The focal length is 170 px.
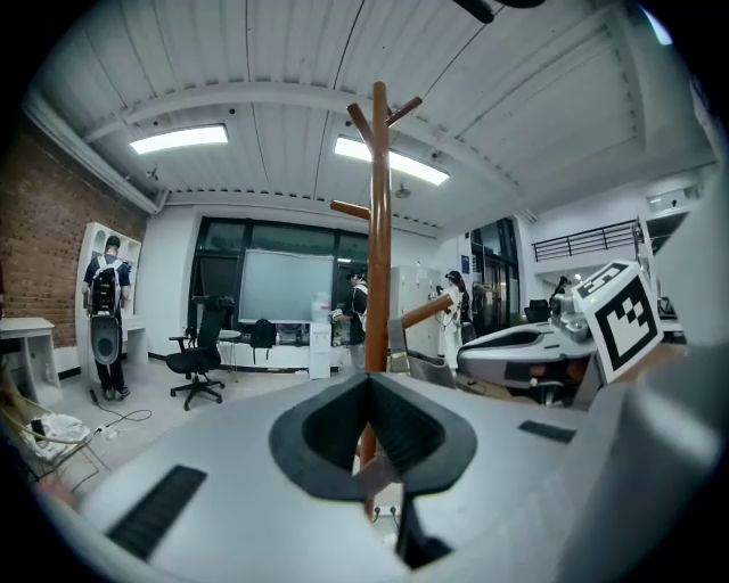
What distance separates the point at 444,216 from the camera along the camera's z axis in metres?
2.82

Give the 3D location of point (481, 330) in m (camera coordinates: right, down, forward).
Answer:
(2.568, 0.899, 3.327)

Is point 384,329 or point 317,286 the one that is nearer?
point 384,329

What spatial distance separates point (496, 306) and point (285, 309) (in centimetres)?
528.8

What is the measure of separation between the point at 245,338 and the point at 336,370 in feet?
5.08

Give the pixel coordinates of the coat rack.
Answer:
[376,228]

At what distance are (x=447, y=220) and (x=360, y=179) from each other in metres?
1.84

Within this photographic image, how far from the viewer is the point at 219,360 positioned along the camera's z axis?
136.2 cm

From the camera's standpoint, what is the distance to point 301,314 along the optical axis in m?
2.72

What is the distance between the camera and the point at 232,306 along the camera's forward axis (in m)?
2.32

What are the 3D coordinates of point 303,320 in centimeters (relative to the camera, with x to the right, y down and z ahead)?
(-102.2, 50.3, 272.6)

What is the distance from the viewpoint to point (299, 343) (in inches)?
102.99

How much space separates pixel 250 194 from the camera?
7.076ft

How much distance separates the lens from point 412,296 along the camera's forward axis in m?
2.61

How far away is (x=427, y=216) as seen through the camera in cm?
288.0

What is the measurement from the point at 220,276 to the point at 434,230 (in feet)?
13.20

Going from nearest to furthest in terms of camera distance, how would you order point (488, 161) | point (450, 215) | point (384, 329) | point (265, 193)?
point (384, 329), point (488, 161), point (265, 193), point (450, 215)

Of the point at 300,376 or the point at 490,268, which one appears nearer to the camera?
the point at 300,376
